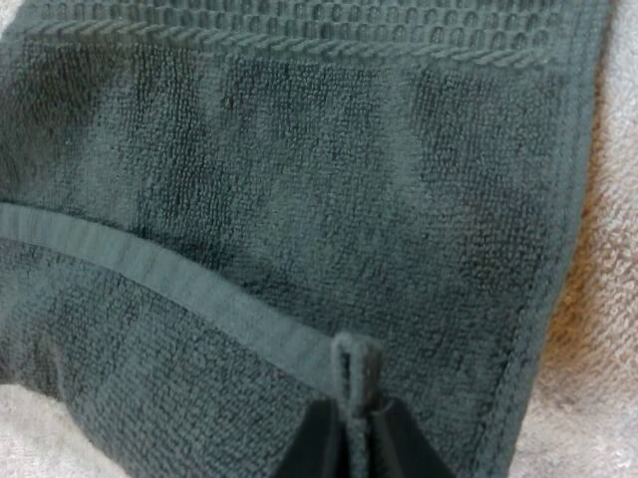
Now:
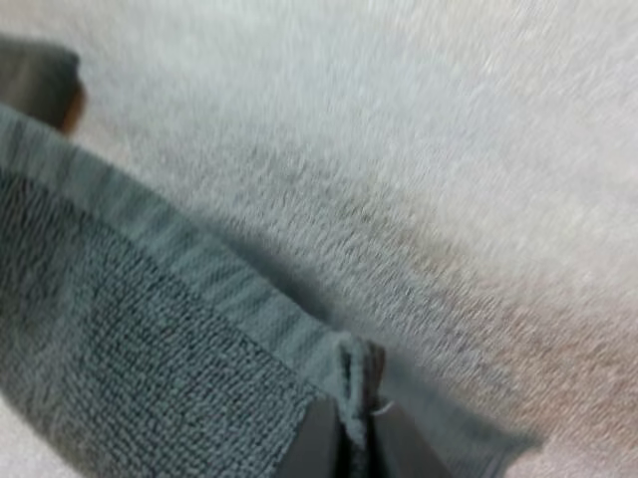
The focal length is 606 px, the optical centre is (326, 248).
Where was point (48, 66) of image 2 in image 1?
out of view
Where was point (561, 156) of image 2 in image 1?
out of view
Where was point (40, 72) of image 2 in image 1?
out of view
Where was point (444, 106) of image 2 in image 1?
out of view
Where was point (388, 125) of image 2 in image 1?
out of view
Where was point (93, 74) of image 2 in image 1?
out of view
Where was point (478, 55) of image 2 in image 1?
out of view
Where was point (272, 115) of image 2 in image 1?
out of view
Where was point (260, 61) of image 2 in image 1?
out of view
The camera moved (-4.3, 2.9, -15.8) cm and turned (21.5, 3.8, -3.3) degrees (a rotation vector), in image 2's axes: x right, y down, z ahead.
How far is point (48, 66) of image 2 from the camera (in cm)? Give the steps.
In image 1: out of view, so can't triangulate
Depth by eye ≈ 44.3 cm
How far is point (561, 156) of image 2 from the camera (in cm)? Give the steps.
In image 1: out of view, so can't triangulate
Depth by eye ≈ 34.5 cm
